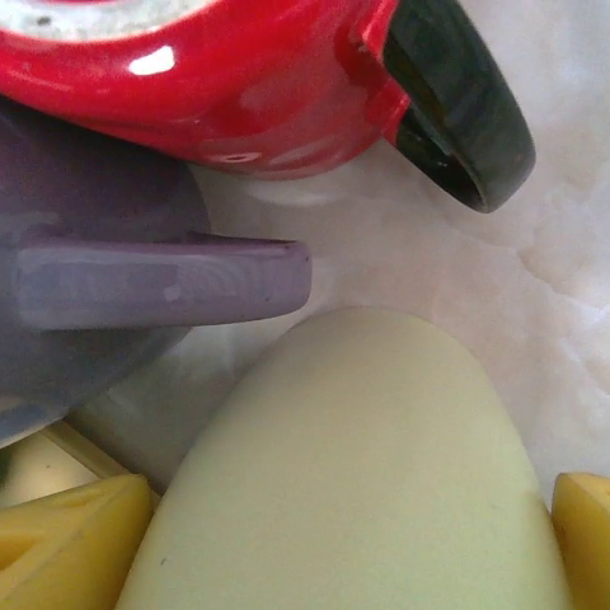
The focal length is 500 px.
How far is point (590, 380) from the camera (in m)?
0.144
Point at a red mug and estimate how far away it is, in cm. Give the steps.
Location: (273, 89)
Opposite edges: (27, 105), (516, 105)
Span in pixels = 516 - 27 = 489 px
Physical span: about 7.2 cm
Depth = focal length * physical span / span in pixels = 500 * 7.2 / 489 = 7.4 cm
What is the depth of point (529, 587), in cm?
6.7
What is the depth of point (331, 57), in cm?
6.7
